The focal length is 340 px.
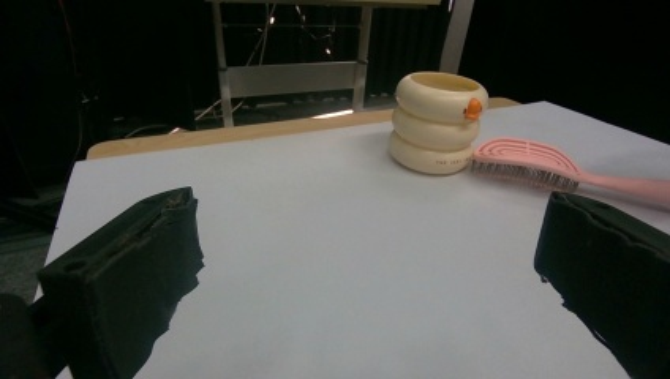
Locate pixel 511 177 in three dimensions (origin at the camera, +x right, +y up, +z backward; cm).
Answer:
(20.5, 1.5, -39.9)

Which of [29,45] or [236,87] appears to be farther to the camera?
[236,87]

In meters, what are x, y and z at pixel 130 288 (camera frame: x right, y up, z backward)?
(-0.037, -0.018, -0.062)

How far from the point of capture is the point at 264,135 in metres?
0.517

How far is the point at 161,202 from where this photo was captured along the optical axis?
77mm

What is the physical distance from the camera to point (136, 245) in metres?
0.063

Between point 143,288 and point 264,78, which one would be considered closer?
point 143,288

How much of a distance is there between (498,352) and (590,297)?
0.172 meters

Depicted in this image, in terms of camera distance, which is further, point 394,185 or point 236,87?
point 236,87

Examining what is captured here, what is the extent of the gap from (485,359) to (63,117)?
1.536m

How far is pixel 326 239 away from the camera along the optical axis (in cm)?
29.9

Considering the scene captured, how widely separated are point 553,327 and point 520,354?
1.54 inches

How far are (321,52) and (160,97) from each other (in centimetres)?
92.3

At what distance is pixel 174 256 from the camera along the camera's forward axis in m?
0.075

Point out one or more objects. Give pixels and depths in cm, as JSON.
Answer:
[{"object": "cup", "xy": [436, 122], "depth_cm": 36.9}]

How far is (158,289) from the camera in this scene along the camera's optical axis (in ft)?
0.229

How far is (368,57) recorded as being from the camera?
2.319m

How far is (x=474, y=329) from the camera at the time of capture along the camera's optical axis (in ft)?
0.756
